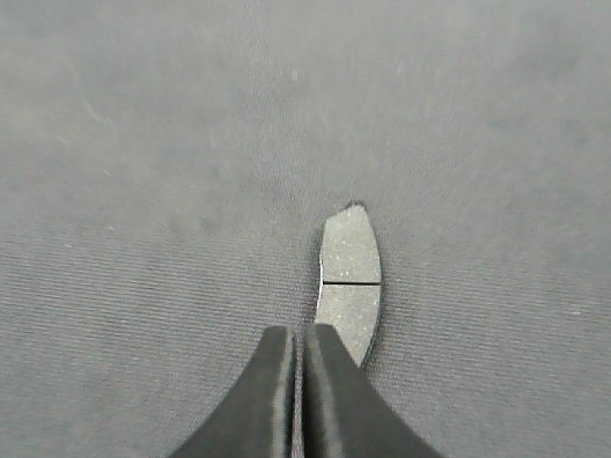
[request] What's the depth to pixel (466, 109)?
[reply] 0.381 metres.
[request] In this picture, how far from the camera is pixel (273, 280)?
[reply] 0.334 metres.
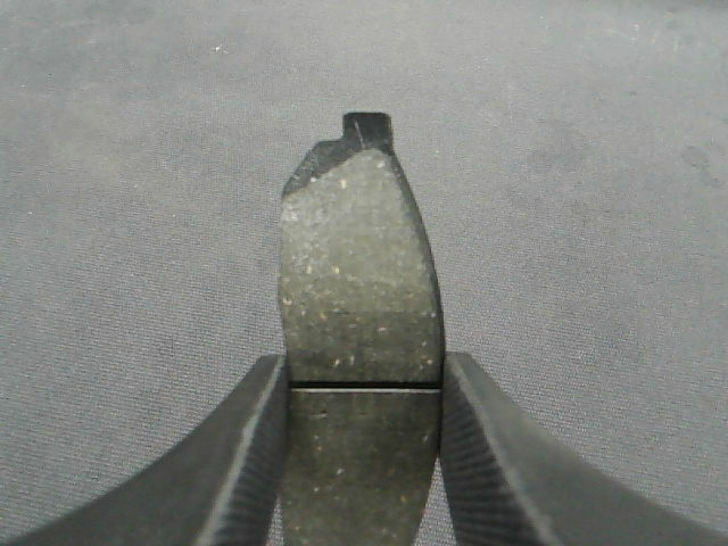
[request] What's the depth to pixel (378, 38)?
[reply] 0.544 metres.
[request] In this picture, how far from the camera is pixel (1, 287)?
[reply] 0.379 metres.
